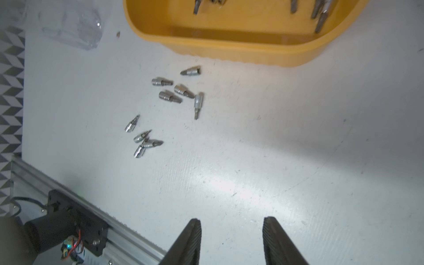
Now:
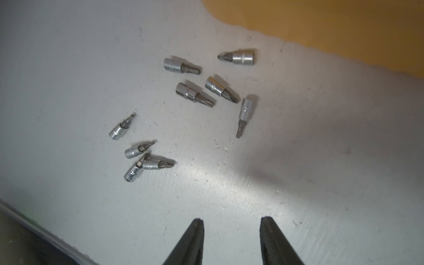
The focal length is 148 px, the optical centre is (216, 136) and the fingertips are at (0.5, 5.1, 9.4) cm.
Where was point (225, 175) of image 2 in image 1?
[192, 145]
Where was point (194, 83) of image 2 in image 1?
[169, 90]
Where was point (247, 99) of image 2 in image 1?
[198, 95]
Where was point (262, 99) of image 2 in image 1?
[207, 94]
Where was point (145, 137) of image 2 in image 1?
[145, 129]
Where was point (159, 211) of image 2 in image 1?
[156, 177]
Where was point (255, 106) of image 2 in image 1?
[203, 99]
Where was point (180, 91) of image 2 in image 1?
[161, 96]
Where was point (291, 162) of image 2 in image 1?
[228, 131]
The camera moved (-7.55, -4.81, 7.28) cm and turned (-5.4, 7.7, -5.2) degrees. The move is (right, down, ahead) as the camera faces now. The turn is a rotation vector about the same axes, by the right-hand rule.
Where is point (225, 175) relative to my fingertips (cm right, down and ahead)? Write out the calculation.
Match in image 1: (192, 145)
Lens distortion: small
Without the rotation = (192, 145) rotated by (5.4, -7.7, 5.2) degrees = (171, 128)
Shift in x = 171 - 225 = -54 px
Pixels from centre = 171 - 216 = -45 px
Depth = (focal length * move right - pixels from centre * move ahead) / shift = (148 * (-7.55) - (-45) * 7.28) / (-54) = (-1117.4 - (-327.6)) / (-54) = -789.8 / (-54) = 14.6 cm
Right of the camera ~ 0.8 cm
Down from the camera ~ 3.6 cm
From the fingertips = (right, down, depth) - fingertips = (0.8, 3.6, 14.6) - (0.5, 5.1, 9.4) = (0.3, -1.5, 5.2) cm
If I closed now, would that point be between the fingertips? no
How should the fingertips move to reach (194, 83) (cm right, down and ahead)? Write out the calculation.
Match in image 1: (169, 90)
Lens distortion: small
Without the rotation = (169, 90) rotated by (5.4, -7.7, 5.2) degrees = (149, 66)
Shift in x = 149 - 194 = -45 px
Pixels from centre = 149 - 216 = -67 px
Depth = (focal length * move right - pixels from centre * move ahead) / shift = (148 * (-7.55) - (-67) * 7.28) / (-45) = (-1117.4 - (-487.76)) / (-45) = -629.64 / (-45) = 14.0 cm
Right of the camera ~ -2.2 cm
Down from the camera ~ -4.7 cm
From the fingertips = (right, down, depth) - fingertips = (-2.2, -4.7, 14.0) - (0.5, 5.1, 9.4) = (-2.7, -9.8, 4.6) cm
If I closed now, would that point be between the fingertips? no
